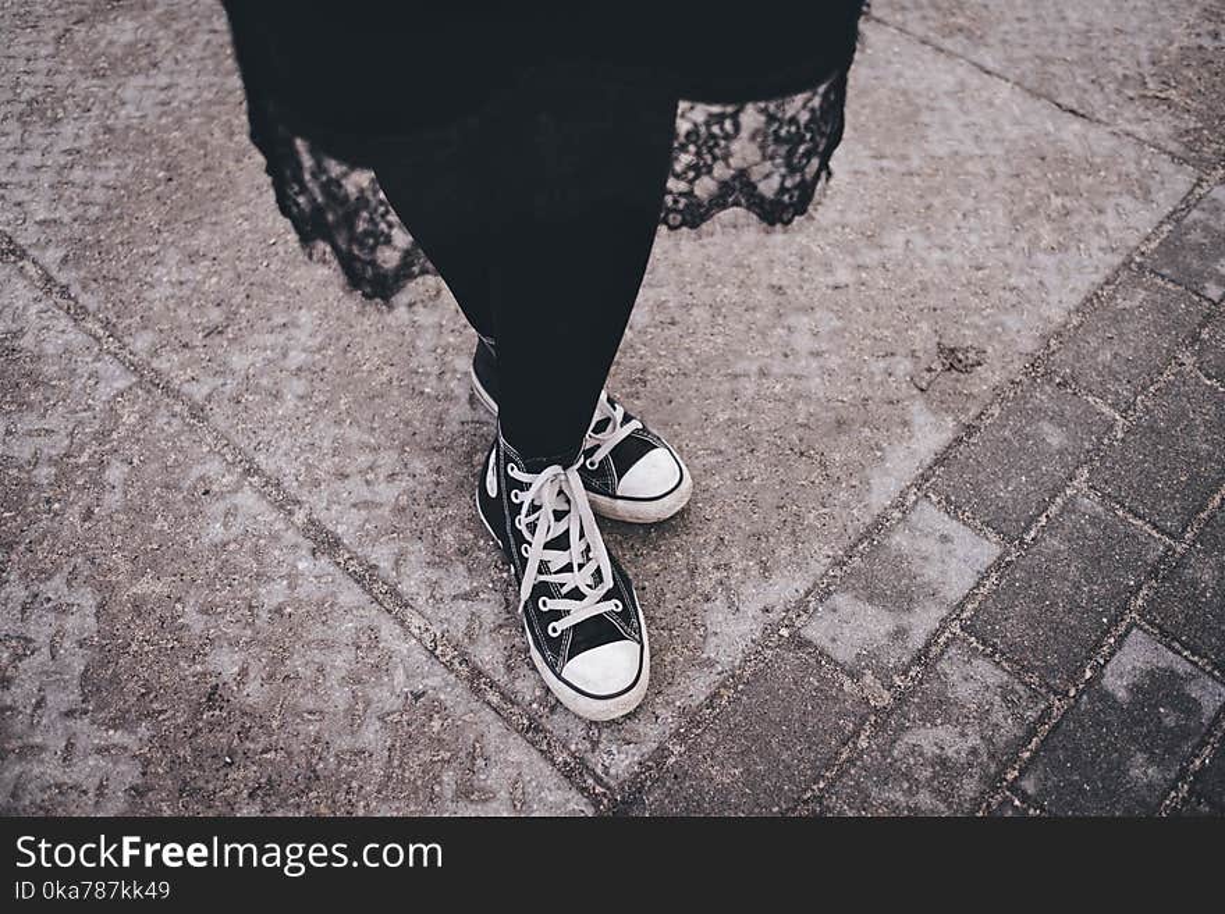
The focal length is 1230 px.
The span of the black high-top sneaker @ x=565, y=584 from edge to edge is nine centimetres.
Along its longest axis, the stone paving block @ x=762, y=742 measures twenty centimetres.
